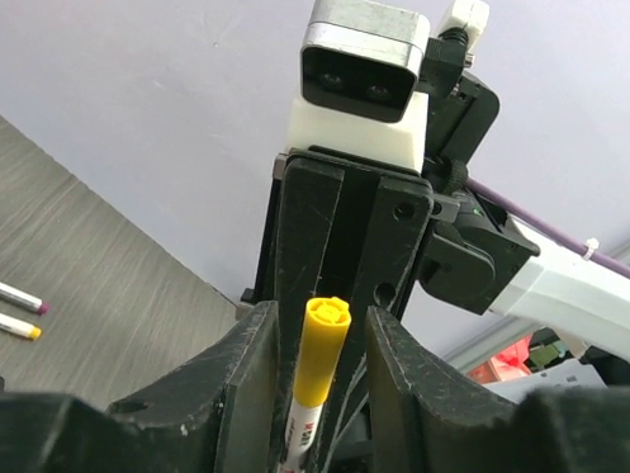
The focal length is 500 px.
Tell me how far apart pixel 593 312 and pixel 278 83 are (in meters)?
0.420

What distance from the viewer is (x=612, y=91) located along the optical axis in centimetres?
58.8

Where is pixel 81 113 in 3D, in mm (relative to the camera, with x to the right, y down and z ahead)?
(-279, -147, 605)

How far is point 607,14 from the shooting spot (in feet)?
1.798

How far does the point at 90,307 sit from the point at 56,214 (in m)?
0.113

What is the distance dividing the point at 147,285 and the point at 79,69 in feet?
0.860

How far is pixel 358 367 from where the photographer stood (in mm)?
187

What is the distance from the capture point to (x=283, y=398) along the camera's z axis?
18.1 cm

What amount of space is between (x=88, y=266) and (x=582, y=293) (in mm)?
447

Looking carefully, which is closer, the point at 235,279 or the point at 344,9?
the point at 344,9

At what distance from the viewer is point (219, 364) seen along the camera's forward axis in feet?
0.309

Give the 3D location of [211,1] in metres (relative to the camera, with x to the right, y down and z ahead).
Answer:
(-0.113, -0.255, 0.551)

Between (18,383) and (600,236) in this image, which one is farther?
(600,236)

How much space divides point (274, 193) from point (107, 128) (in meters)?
0.475

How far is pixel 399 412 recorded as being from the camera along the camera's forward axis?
78 mm

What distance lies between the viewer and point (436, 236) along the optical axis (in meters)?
0.277

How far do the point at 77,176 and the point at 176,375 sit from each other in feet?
2.049

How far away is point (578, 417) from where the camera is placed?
0.033 meters

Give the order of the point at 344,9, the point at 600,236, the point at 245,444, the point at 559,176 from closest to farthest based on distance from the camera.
the point at 245,444 → the point at 344,9 → the point at 559,176 → the point at 600,236

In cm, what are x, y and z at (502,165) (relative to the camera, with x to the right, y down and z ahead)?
(24.0, -9.1, 63.2)

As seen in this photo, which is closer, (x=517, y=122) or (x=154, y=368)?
(x=154, y=368)

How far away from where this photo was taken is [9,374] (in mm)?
371

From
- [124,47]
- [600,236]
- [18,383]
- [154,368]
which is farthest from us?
[600,236]
